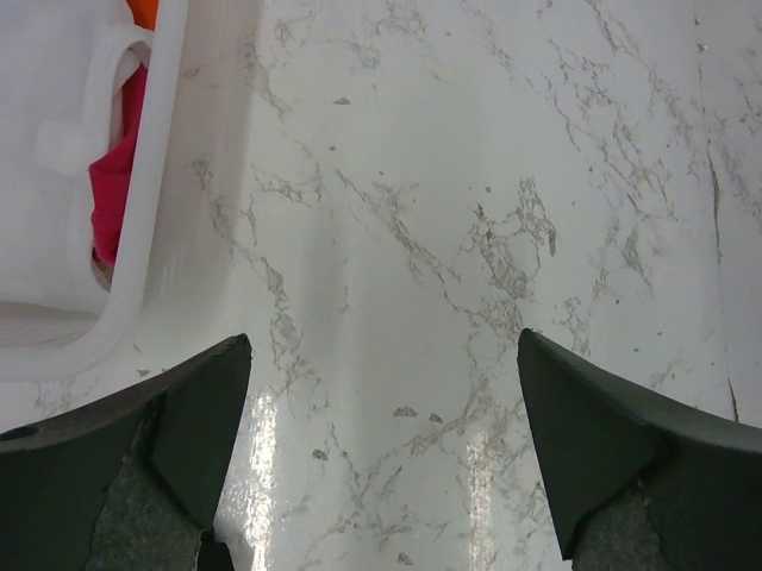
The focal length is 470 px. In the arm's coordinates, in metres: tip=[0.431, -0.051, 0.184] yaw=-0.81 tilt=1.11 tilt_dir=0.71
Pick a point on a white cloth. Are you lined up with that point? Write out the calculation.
White cloth: pixel (69, 52)
Spot straight below the gripper: (359, 371)
Offset right in the picture ≈ -0.152 m
Offset up in the picture ≈ 0.155 m
Picture right, in the arm's axes = (cos(yaw), sin(yaw)) = (cos(-0.81), sin(-0.81)) = (0.689, -0.724)
Picture up, in the arm's axes = (-sin(yaw), cos(yaw)) = (0.724, 0.689)
Move = offset right * picture right + offset up * picture up = -0.152 * (0.689, -0.724) + 0.155 * (0.724, 0.689) = (0.007, 0.217) m
Target = tip + move = (0.431, -0.051) + (0.007, 0.217) = (0.438, 0.166) m
Distance to move = sqrt(0.007^2 + 0.217^2) = 0.217 m
Lined up (within 0.02 m)? 0.217 >= 0.02, so no
